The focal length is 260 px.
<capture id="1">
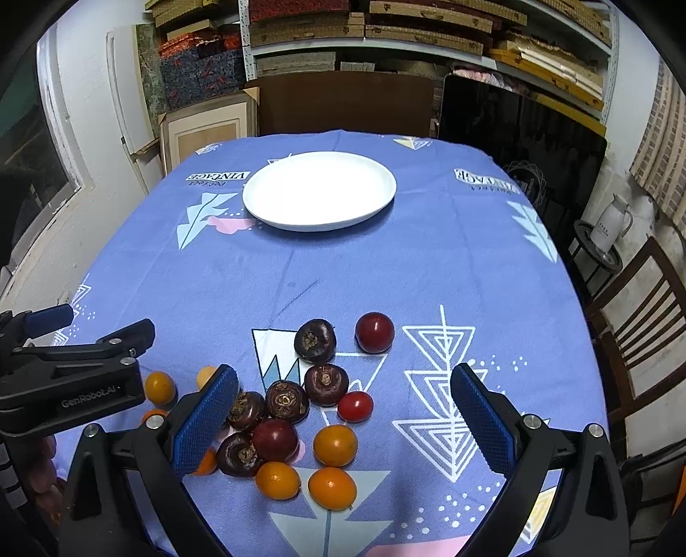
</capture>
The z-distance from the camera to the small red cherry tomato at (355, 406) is 21.0 centimetres.
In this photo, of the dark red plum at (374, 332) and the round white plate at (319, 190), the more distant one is the round white plate.
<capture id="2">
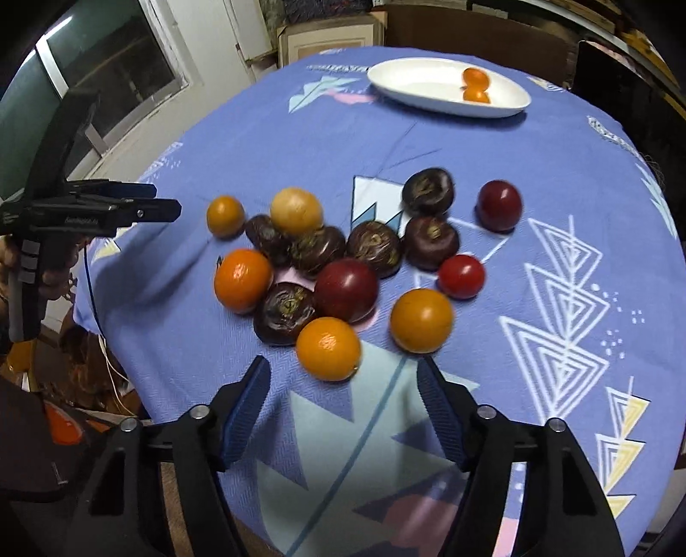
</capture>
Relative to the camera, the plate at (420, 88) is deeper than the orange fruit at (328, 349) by 17.6 centimetres.
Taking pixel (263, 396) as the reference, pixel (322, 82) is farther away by 26.6 centimetres.
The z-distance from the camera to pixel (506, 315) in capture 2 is 15.3 centimetres.
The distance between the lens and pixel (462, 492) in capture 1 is 16.9 centimetres.
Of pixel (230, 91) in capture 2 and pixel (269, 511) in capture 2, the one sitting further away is pixel (230, 91) in capture 2.
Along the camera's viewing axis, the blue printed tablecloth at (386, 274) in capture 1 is 32.7 centimetres out.
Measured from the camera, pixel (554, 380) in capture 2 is 12.6 centimetres away.
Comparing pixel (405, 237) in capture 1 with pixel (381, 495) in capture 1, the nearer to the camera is pixel (381, 495) in capture 1.
